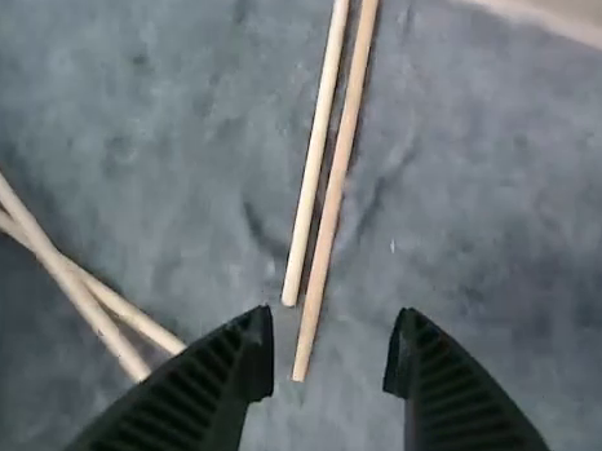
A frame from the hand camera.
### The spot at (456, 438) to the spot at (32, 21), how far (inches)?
Somewhere around 9.4 in.

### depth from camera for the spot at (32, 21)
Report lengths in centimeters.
Around 24.8 cm.

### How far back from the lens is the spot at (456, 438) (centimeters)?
About 9.1 cm.

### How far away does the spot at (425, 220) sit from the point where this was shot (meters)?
About 0.212 m.

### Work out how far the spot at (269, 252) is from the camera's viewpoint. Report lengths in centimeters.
Close to 21.9 cm.

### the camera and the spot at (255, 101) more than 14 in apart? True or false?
false

